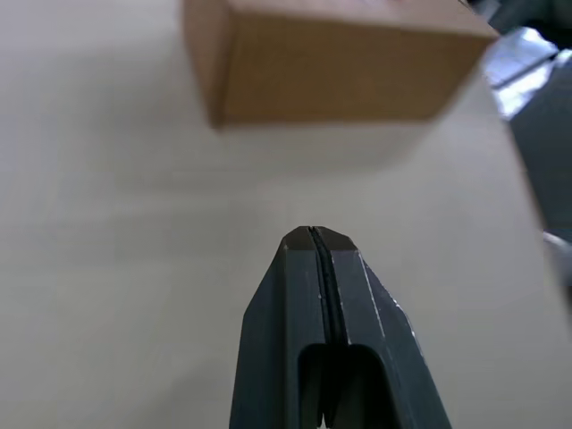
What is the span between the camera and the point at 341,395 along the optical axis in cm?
6.3

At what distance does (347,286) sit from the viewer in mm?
67

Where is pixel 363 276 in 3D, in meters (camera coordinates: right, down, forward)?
(0.015, 0.012, 0.069)

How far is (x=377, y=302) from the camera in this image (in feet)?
0.211

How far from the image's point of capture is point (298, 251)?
72 mm

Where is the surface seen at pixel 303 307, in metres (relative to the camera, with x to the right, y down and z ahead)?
(0.003, 0.016, 0.063)

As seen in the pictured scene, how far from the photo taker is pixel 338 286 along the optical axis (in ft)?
0.219

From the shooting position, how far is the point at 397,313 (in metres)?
0.063

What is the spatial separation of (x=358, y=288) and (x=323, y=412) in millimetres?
23

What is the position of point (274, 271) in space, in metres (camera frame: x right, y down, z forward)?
(-0.002, 0.011, 0.071)

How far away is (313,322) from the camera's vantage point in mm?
61

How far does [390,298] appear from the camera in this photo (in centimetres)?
6.5

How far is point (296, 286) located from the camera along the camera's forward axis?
6.6 cm
